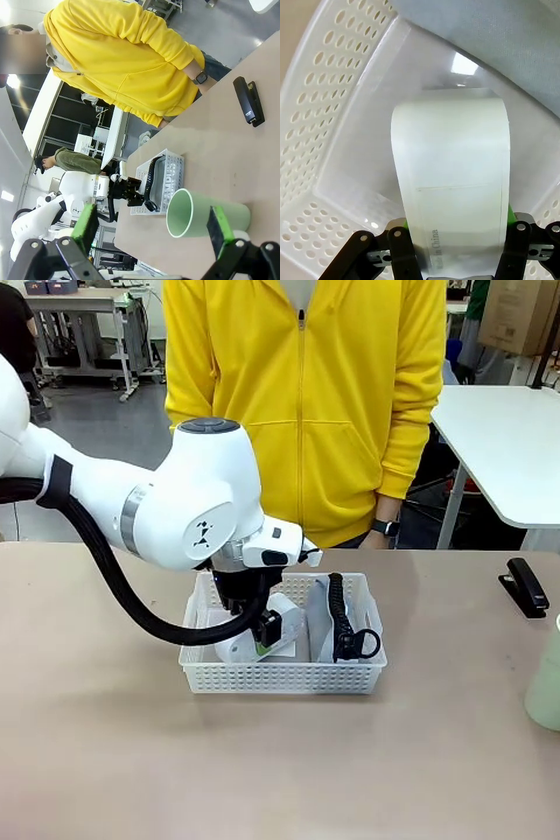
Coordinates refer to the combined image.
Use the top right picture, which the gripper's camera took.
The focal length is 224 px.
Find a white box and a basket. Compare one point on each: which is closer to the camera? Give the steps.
White box: at (449, 163), depth ≈ 8.5 cm
Basket: at (310, 114), depth ≈ 12.6 cm
Depths: 8.5 < 12.6
Closer to the camera: white box
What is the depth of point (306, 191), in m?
0.177
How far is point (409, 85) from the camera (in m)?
0.165
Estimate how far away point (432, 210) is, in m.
0.092
